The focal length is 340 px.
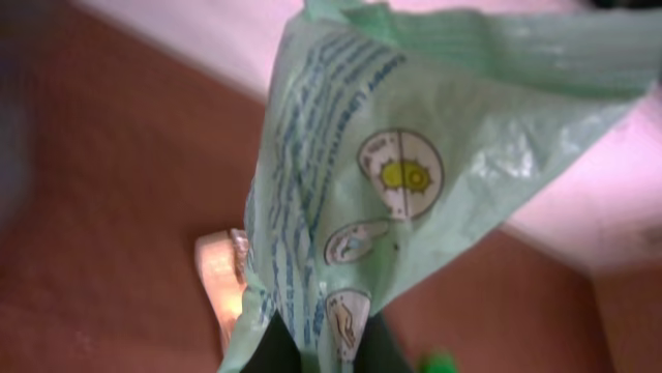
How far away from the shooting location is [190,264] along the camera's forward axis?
44.3 centimetres

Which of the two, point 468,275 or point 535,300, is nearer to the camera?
point 468,275

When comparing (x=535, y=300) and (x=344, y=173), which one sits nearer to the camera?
(x=344, y=173)

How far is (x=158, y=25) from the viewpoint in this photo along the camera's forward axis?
1.722ft

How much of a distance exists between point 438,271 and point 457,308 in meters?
0.079

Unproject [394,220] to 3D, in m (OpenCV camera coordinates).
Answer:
(0.015, 0.008, 0.080)

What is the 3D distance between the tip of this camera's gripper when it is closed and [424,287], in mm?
593

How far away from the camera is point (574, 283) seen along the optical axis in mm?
935

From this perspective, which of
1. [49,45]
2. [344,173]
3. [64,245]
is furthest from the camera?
[49,45]

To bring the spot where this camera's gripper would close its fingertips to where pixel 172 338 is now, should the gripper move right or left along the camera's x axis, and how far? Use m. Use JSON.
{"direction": "left", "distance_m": 0.190}

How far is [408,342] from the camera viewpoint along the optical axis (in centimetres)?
57.2

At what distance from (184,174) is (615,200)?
0.847 metres

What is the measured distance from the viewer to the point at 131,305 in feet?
1.287

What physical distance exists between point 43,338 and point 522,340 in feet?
2.725

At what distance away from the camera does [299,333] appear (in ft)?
0.227

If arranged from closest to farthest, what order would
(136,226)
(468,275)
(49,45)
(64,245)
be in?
1. (64,245)
2. (136,226)
3. (49,45)
4. (468,275)

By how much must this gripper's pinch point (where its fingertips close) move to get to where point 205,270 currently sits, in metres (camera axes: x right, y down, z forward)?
(-0.163, 0.074, 0.342)

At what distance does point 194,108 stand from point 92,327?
0.331 metres

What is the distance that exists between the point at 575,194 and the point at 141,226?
0.824 metres

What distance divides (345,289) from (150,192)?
0.451 metres

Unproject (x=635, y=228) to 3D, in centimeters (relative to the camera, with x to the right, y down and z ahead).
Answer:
(71.4, 9.5, 78.0)

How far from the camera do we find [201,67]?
57.0 centimetres

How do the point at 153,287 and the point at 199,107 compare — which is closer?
the point at 153,287

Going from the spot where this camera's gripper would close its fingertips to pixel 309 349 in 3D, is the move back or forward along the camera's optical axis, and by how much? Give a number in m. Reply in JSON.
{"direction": "back", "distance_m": 0.031}

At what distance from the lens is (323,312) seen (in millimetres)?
77

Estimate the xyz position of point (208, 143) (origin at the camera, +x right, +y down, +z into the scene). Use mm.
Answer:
(-192, -70, 525)

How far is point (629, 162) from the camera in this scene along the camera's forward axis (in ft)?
1.984
